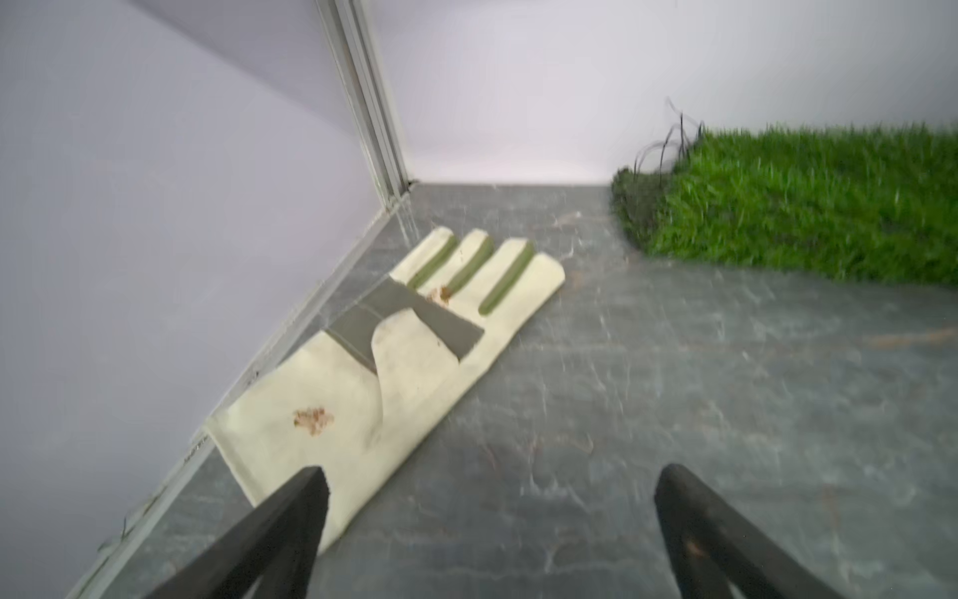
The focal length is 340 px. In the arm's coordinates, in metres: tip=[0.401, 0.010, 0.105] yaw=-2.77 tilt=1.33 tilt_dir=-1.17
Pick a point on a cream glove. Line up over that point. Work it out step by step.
Cream glove: at (394, 363)
Where the gripper would land: (505, 573)
Error right in the image ≈ -0.072 m
Error up in the image ≈ 0.113 m
Image right, in the arm's axes = (cos(yaw), sin(yaw)) = (cos(-2.77), sin(-2.77)) = (-0.932, -0.363)
Image up, in the arm's axes = (-sin(yaw), cos(yaw)) = (0.363, -0.932)
Move = error right × image right + error up × image up = -0.072 × (-0.932, -0.363) + 0.113 × (0.363, -0.932) = (0.108, -0.079) m
Target = tip + move = (0.401, 0.010) + (0.108, -0.079) = (0.509, -0.069) m
Distance to move = √(0.108² + (-0.079)²) = 0.134 m
Lined up before moving (within 0.02 m)? 0.134 ≥ 0.02, so no
